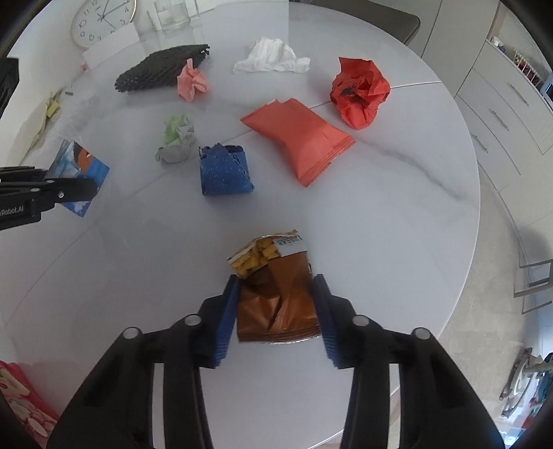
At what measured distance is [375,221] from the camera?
5.50 inches

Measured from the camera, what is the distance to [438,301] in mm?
118

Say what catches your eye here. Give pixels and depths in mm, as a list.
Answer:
- brown snack bag (276, 296): 104 mm

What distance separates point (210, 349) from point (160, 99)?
267 millimetres

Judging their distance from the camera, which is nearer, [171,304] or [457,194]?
[171,304]

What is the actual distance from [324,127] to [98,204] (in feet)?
0.69

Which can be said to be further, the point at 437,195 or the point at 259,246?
the point at 437,195

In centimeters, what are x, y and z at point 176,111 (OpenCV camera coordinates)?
(-10.7, -12.5, 18.6)

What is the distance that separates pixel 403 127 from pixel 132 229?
0.27 m

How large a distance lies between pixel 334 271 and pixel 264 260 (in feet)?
0.16

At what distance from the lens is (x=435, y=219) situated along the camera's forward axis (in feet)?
0.46

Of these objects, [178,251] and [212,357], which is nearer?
[212,357]

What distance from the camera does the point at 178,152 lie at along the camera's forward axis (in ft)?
0.49

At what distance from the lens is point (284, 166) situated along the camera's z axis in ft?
0.51

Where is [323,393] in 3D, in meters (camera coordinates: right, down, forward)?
(0.030, 0.105, 0.103)

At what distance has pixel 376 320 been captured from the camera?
4.63 inches

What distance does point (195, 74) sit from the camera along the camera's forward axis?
177 millimetres

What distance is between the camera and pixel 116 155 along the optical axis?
0.17 m
